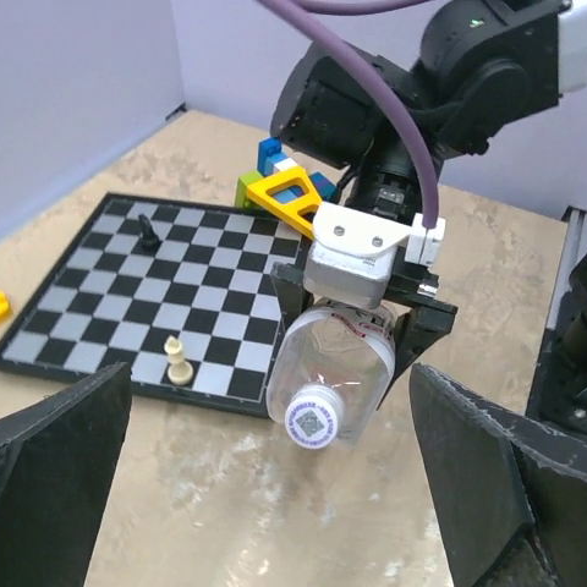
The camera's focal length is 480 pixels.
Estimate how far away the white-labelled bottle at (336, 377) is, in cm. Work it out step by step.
Real size ~ 7.2 cm
Endpoints: (276, 357), (384, 393)
Size in pixels = sqrt((384 - 276)**2 + (393 - 357)**2) = 114 px
Depth = focal length * real size / size in pixels = 480 * 7.2 / 114 = 30.3 cm
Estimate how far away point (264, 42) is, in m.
0.794
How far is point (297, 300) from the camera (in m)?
0.314
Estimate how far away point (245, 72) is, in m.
0.851
